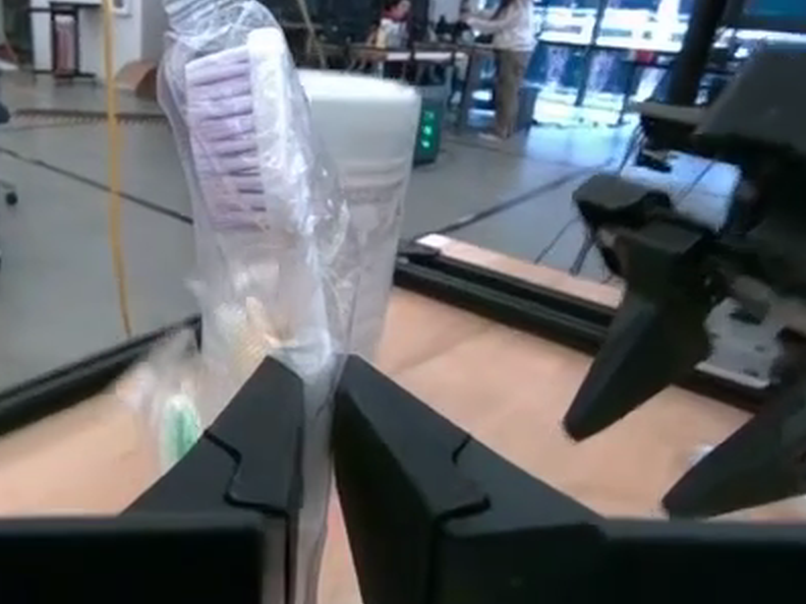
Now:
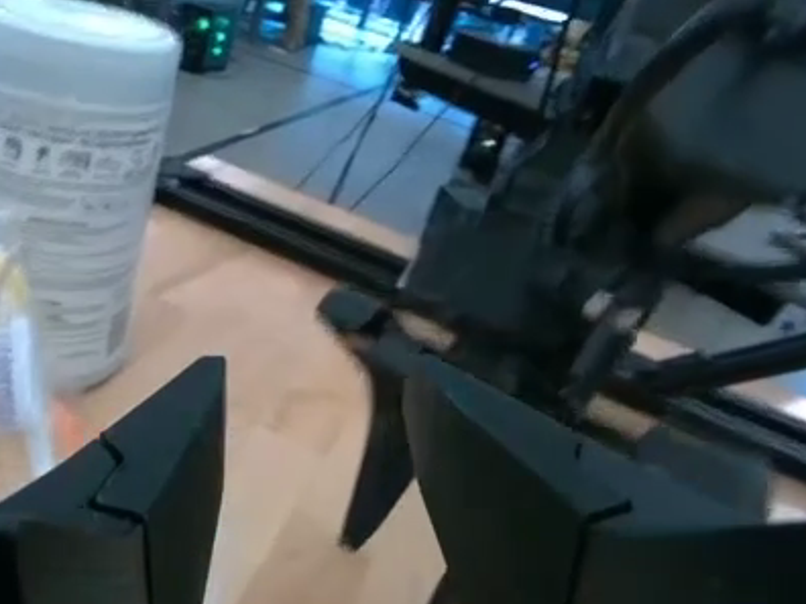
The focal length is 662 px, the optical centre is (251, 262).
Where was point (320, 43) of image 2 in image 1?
[534, 125]
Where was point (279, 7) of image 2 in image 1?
[487, 95]
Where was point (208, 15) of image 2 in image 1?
hidden
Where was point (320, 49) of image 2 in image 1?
[535, 131]
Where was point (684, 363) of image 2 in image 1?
out of view
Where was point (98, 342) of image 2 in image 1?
hidden
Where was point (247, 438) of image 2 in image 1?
hidden
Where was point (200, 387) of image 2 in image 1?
on the gripper
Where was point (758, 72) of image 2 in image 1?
out of view
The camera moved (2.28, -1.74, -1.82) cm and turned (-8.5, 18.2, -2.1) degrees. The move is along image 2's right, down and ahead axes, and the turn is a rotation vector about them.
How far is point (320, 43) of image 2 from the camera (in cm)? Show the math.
In image 1: (534, 125)
Lens distortion: small
Without the rotation = (534, 125) rotated by (8.5, -18.2, 2.1) degrees = (321, 40)
Shift in y = 40 − 43 = -3 px, too small to triangulate
Estimated depth ≈ 530.3 cm
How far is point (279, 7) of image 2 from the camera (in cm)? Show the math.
In image 1: (487, 95)
Lens distortion: small
Without the rotation = (487, 95) rotated by (8.5, -18.2, 2.1) degrees = (280, 4)
Shift in y = 4 − 7 = -3 px, too small to triangulate
Estimated depth ≈ 523.3 cm
